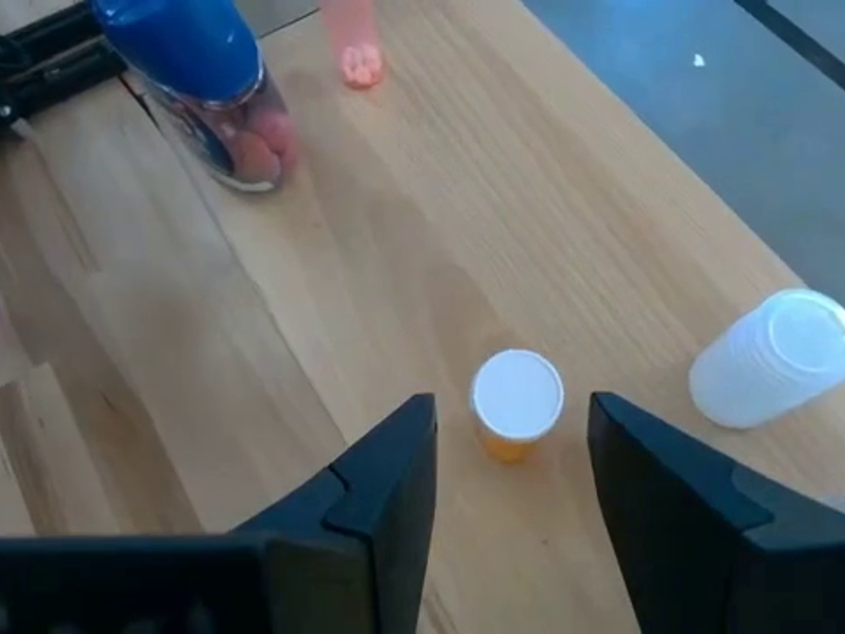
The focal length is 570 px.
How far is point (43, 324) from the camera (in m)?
0.399
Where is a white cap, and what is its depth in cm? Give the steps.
Pixel: (513, 404)
Edge pixels: (485, 362), (550, 427)
Size in the image = √((550 - 485)² + (427 - 362)²) = 92 px
Actual size ≈ 2.6 cm
Distance = focal length × actual size / size in the image = 570 × 2.6 / 92 = 16.1 cm
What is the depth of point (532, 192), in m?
0.260
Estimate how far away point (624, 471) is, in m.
0.087
